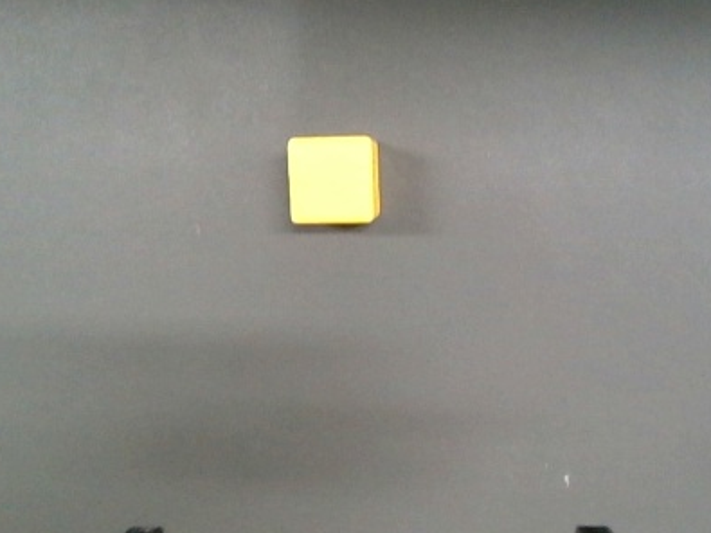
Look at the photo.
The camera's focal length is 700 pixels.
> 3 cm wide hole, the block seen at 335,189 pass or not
No
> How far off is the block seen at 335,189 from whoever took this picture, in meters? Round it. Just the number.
0.41
